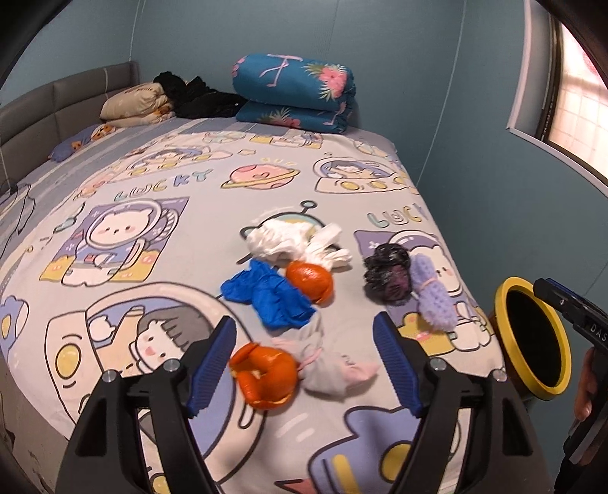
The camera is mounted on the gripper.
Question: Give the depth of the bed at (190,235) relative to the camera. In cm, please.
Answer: 35.1 centimeters

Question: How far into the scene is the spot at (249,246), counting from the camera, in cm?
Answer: 31.5 centimeters

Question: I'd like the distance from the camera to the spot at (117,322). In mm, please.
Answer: 204 millimeters

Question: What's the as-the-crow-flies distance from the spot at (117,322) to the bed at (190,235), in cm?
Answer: 18.9 centimeters

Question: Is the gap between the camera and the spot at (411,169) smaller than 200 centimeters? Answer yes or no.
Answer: yes

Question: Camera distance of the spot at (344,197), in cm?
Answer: 49.4 centimeters

